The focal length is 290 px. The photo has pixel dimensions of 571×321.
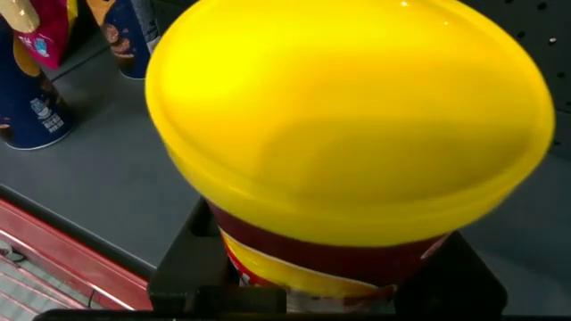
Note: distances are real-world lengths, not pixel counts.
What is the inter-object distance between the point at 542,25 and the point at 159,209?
0.377 m

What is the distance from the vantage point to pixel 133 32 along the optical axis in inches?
12.54

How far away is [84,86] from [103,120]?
72 millimetres

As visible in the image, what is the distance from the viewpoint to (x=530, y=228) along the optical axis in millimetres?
270

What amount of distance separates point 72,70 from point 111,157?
170 mm

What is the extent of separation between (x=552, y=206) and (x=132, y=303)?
0.395 m

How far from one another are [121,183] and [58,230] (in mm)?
61

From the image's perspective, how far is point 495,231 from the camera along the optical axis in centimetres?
26.7

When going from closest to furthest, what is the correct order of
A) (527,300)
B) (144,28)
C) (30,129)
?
(527,300)
(30,129)
(144,28)

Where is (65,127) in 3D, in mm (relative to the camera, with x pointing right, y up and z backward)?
(-227, 35, -298)

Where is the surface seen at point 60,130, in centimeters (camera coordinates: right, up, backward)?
(-22.9, 3.2, -29.3)

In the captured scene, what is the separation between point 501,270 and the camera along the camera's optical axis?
24.3 cm

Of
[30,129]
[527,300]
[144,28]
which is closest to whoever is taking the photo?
[527,300]

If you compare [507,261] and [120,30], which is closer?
[507,261]

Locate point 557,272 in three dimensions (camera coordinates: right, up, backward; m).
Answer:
(0.227, -0.093, -0.246)

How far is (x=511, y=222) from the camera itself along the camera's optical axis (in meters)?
0.273

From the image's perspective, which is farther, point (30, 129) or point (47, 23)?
point (47, 23)

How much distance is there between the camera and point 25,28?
1.148 feet

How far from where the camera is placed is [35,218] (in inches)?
9.83

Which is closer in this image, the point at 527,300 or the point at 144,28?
the point at 527,300

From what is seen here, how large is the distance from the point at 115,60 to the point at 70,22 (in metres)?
0.106

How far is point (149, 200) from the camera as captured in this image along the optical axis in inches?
10.36

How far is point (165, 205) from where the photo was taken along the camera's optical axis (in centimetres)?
26.1
